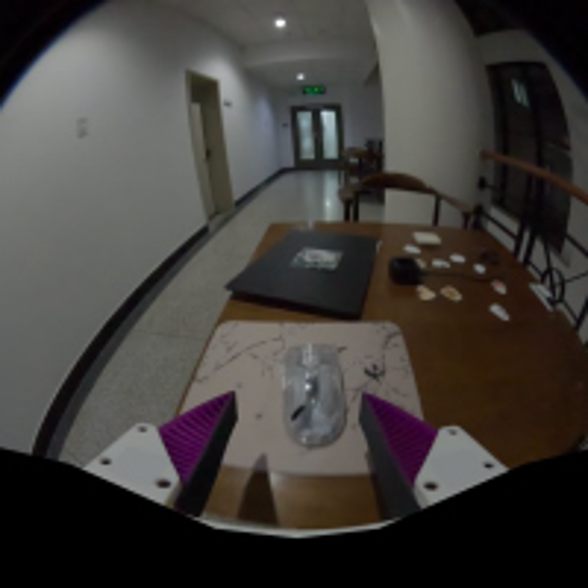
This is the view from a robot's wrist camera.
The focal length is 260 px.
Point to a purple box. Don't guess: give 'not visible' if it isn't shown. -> not visible
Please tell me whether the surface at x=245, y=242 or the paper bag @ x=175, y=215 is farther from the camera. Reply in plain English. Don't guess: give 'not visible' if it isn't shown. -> not visible
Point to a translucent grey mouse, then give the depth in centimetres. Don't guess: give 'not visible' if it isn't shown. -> x=316, y=395, 23 cm
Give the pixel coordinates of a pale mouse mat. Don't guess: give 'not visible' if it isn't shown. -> x=248, y=360
